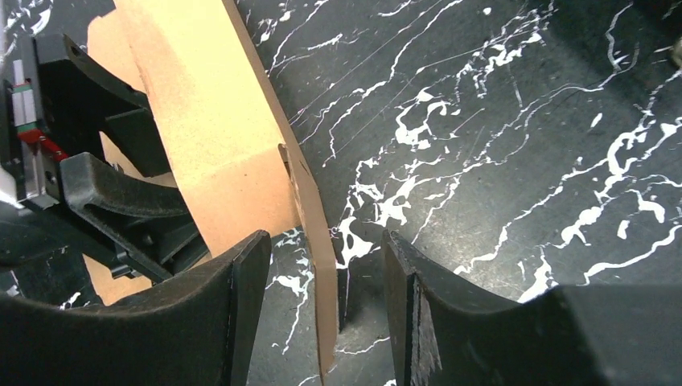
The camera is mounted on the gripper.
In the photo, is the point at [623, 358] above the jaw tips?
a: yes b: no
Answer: b: no
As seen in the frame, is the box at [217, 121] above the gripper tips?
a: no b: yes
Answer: b: yes
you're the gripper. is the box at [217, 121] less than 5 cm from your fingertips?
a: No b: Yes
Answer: a: No
